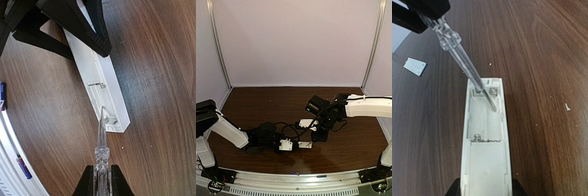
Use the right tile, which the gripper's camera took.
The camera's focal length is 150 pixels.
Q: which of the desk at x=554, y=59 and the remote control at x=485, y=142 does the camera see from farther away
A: I'd go with the desk.
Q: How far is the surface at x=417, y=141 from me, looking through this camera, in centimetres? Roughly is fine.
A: About 21 cm.
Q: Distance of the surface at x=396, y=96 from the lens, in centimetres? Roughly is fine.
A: 34 cm or so.
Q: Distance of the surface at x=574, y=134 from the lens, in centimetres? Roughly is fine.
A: Close to 10 cm.
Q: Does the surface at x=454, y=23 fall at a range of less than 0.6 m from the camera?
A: Yes.
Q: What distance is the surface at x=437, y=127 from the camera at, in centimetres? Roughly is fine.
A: The depth is 19 cm.
